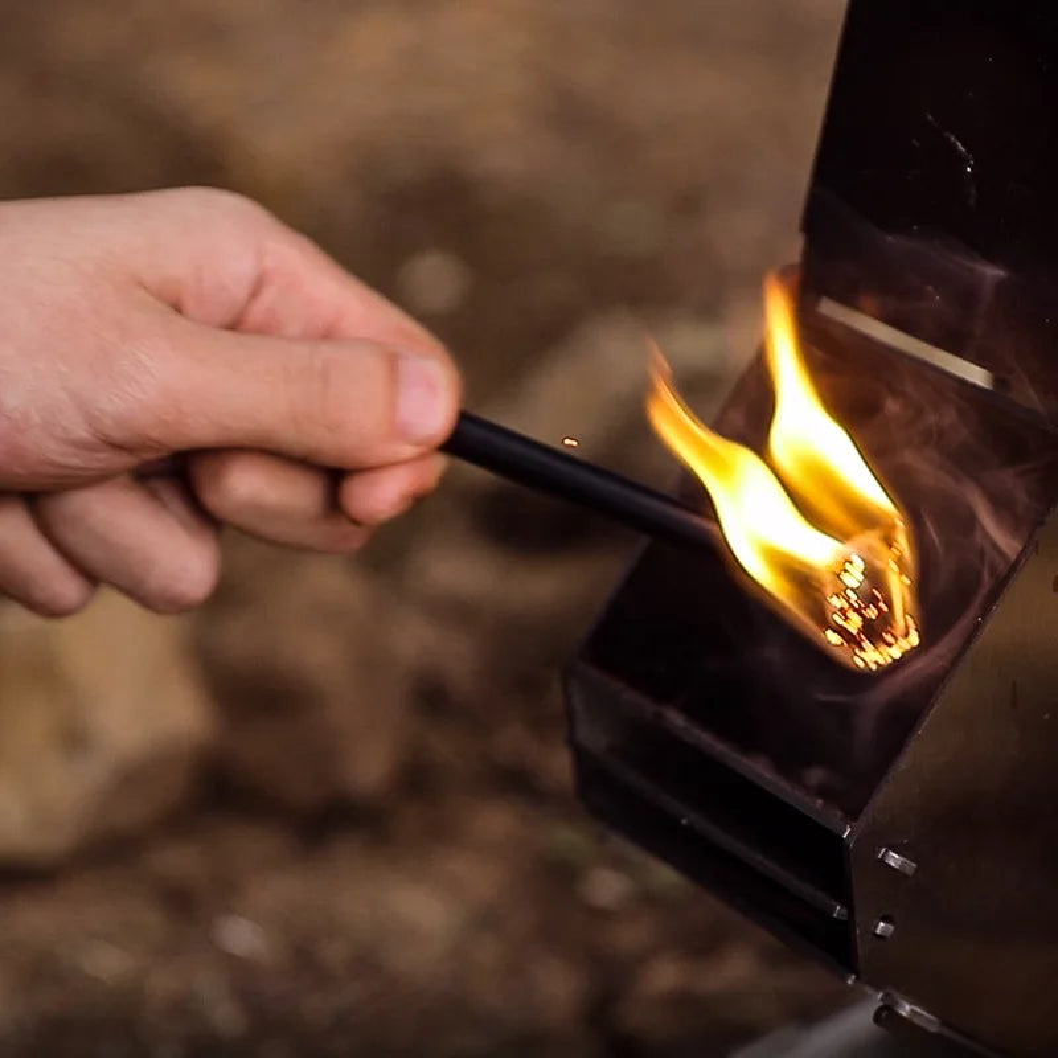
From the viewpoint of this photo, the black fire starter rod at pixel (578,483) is 17.8 inches away.
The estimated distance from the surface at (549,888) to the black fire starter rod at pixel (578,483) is 7.4 inches.
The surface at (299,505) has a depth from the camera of 21.0 inches.
